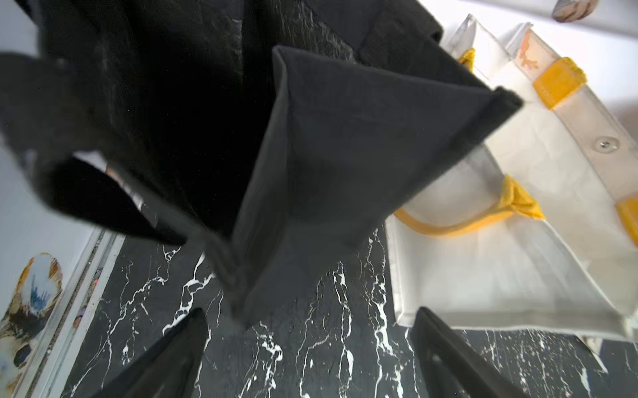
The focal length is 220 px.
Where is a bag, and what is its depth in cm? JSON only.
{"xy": [523, 256], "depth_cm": 17.4}
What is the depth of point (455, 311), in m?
0.242
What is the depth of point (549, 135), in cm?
25.6
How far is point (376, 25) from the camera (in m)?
0.132
